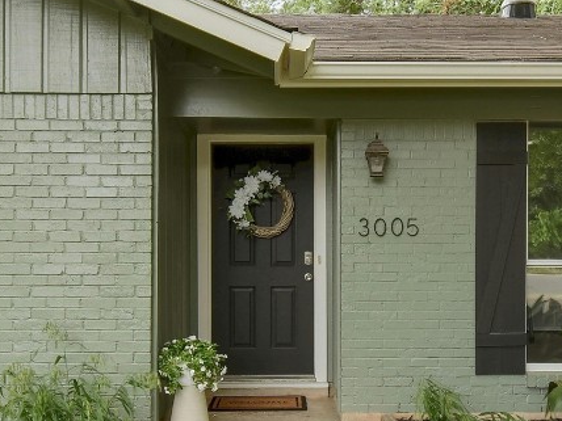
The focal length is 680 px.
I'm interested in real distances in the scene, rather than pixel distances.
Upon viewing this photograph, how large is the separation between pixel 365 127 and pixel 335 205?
617 millimetres

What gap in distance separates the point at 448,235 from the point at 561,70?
1175 millimetres

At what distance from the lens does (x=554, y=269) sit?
465 cm

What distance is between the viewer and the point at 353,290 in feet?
14.6

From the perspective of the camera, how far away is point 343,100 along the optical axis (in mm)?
4487

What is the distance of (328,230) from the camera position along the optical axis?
17.8ft

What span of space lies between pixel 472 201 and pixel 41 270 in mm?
2751

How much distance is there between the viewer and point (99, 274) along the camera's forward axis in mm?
3915

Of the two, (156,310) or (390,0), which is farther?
(390,0)

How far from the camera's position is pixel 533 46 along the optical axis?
4991 millimetres

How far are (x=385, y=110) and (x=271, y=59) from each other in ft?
3.41

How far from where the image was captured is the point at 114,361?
12.7 ft

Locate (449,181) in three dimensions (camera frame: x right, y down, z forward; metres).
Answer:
(1.07, -0.17, 4.54)

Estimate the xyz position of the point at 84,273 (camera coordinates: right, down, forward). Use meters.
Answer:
(-1.17, 0.38, 3.91)

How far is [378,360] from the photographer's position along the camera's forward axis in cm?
443

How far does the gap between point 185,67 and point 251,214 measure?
4.80ft

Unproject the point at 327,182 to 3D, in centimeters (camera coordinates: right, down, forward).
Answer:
(34, -20, 544)

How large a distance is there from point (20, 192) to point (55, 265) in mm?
484

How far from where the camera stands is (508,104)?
4.58 meters

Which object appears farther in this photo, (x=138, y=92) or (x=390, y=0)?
(x=390, y=0)
